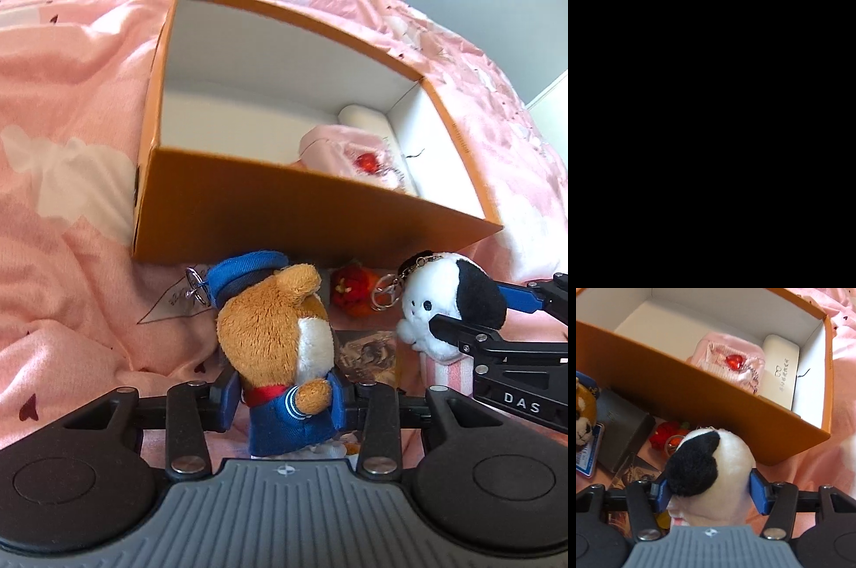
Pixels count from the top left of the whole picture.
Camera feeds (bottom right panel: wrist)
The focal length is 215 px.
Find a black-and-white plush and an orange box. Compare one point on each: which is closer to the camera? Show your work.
Black-and-white plush: at (713, 469), depth ≈ 12.2 cm
Orange box: at (704, 411), depth ≈ 20.5 cm
Compare the depths: 12.2 < 20.5
Answer: black-and-white plush
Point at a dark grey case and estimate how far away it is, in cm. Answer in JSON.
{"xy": [621, 426], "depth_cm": 21.1}
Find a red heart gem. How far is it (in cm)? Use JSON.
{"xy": [734, 361], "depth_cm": 25.0}
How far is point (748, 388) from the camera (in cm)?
23.4
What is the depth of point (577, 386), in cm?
15.5
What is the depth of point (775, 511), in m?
0.070
